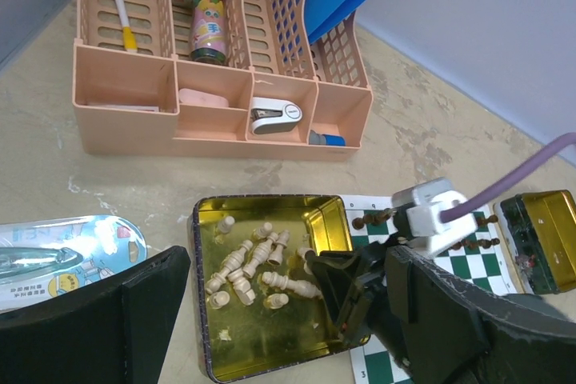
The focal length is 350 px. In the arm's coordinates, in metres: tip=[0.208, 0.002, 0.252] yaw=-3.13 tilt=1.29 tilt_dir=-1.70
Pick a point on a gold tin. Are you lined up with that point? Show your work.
Gold tin: pixel (286, 336)
Going straight down, the gripper lands at: (205, 303)
Offset right in the picture ≈ 0.099 m
Offset up in the picture ≈ -0.024 m
Picture right, in the arm's axes = (cos(yaw), sin(yaw)) = (cos(-3.13), sin(-3.13)) = (-1.000, -0.012)
Picture up, in the arm's axes = (-sin(yaw), cos(yaw)) = (0.012, -1.000)
Move = offset right × picture right + offset up × picture up = 0.099 × (-1.000, -0.012) + (-0.024) × (0.012, -1.000) = (-0.099, 0.023) m
New position = tip + move = (0.208, 0.002) + (-0.099, 0.023) = (0.109, 0.025) m
Length of the move = √((-0.099)² + 0.023²) = 0.102 m
Lined up (within 0.02 m)? 0.102 ≥ 0.02, so no
